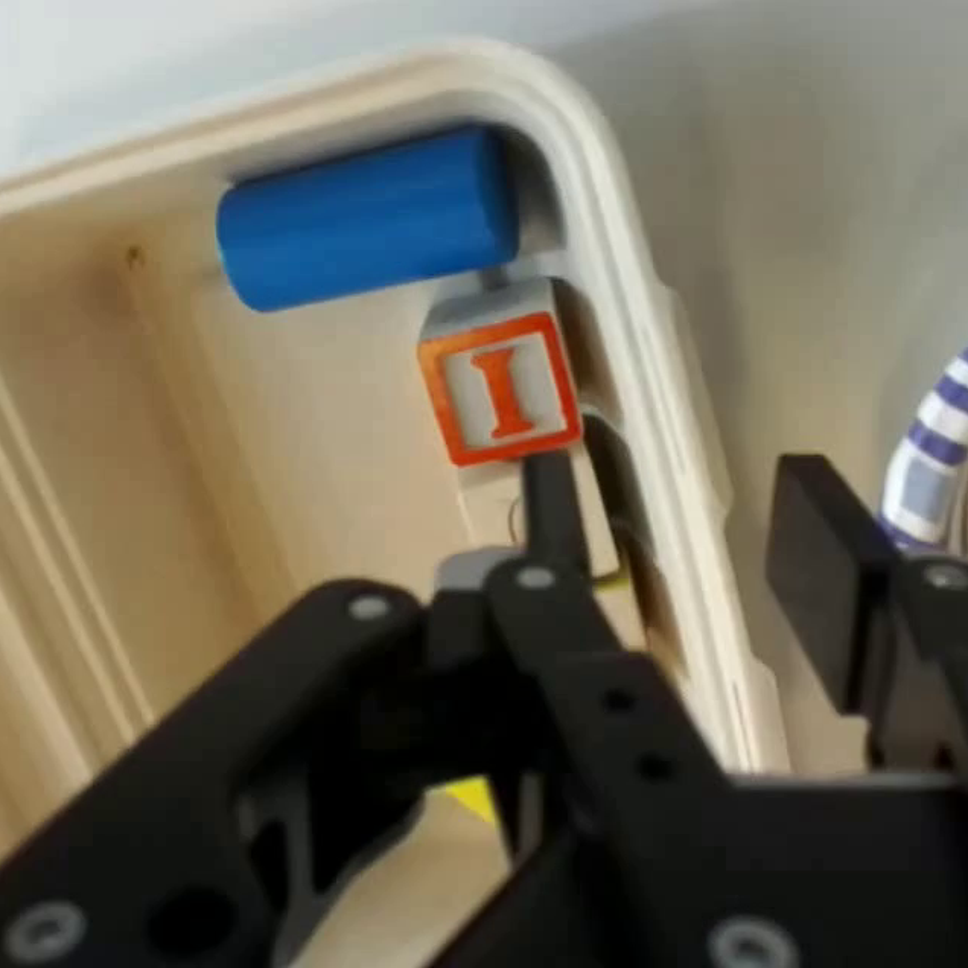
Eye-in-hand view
Operator: How much jaw opening does the red letter block require in centimetres? Digits only.
Robot: 3
Operator: Can you estimate how wide the blue cylinder actually is in centimetres? Digits only.
Robot: 3
Operator: Let me know the length of the blue cylinder. Use centimetres. Digits only.
Robot: 6
